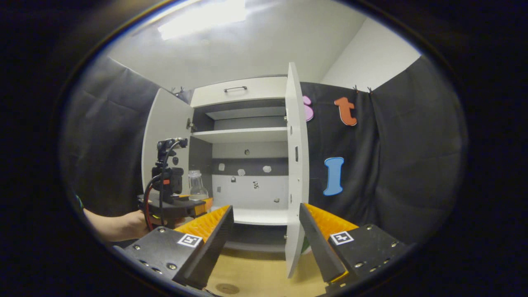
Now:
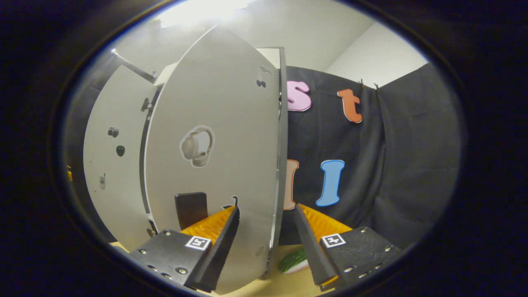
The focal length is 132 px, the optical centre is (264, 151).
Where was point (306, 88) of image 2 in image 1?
[308, 101]
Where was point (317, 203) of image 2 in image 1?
[324, 192]
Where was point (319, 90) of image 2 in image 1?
[319, 102]
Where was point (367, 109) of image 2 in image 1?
[361, 112]
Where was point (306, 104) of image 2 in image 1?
[310, 115]
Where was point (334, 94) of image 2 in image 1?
[331, 104]
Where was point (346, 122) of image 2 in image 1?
[343, 126]
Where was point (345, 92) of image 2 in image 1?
[340, 100]
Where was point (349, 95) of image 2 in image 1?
[344, 102]
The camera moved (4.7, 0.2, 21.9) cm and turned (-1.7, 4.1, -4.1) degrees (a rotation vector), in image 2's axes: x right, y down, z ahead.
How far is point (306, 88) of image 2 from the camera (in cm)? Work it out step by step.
Same point in image 1: (308, 101)
Lens distortion: too large to triangulate
Estimated depth ≈ 72.0 cm
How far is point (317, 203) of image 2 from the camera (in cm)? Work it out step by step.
Same point in image 1: (324, 192)
Lens distortion: too large to triangulate
Estimated depth ≈ 67.1 cm
